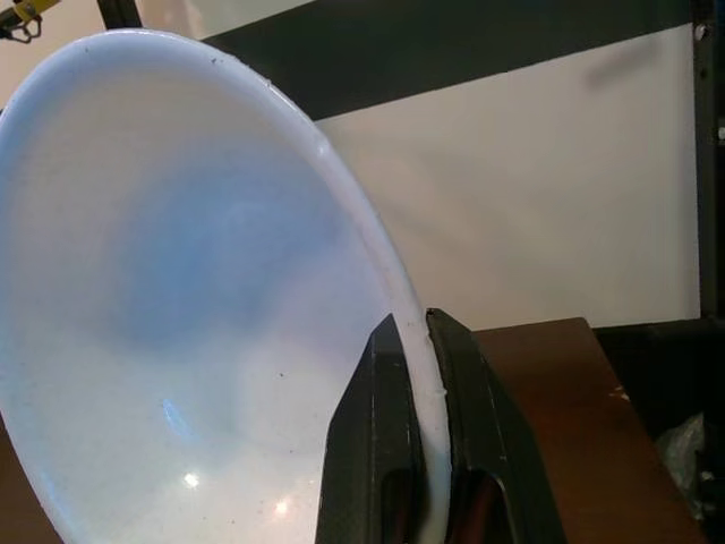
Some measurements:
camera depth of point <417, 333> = 0.069 meters
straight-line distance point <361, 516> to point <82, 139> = 0.100 meters
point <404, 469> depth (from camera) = 0.061 meters
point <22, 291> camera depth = 0.127 meters
